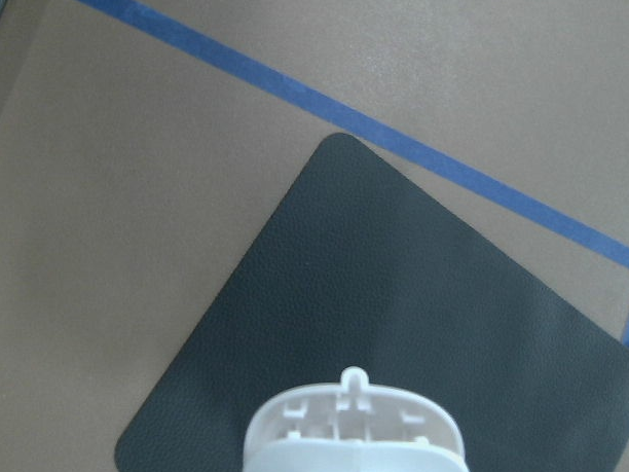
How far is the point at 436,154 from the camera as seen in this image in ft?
0.694

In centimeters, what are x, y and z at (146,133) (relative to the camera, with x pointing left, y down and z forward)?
(6.5, -4.0, 18.4)

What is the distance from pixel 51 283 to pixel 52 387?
0.038 m

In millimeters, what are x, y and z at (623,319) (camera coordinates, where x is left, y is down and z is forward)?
(-151, 41, 233)

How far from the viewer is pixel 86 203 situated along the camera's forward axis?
0.179 meters

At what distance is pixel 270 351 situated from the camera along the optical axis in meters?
0.192

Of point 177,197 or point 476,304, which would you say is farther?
point 476,304

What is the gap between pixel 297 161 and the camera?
0.197 meters

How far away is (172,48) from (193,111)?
26 mm

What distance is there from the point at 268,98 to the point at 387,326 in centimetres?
10.8

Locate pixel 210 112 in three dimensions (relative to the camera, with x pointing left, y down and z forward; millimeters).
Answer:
(41, -49, 190)

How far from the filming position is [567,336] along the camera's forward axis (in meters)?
0.224

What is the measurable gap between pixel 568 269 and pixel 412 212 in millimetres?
84

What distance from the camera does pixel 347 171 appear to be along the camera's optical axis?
202mm

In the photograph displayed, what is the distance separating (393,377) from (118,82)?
163 millimetres

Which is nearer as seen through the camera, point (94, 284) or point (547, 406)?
point (94, 284)

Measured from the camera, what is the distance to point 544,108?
0.738 ft

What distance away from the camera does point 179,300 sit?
185 millimetres

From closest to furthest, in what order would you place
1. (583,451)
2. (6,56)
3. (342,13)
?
(6,56), (342,13), (583,451)

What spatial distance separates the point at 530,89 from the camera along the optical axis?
224 millimetres

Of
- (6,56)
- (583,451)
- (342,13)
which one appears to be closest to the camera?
(6,56)

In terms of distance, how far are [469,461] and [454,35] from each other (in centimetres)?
19.0

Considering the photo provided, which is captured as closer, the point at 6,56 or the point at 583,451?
the point at 6,56
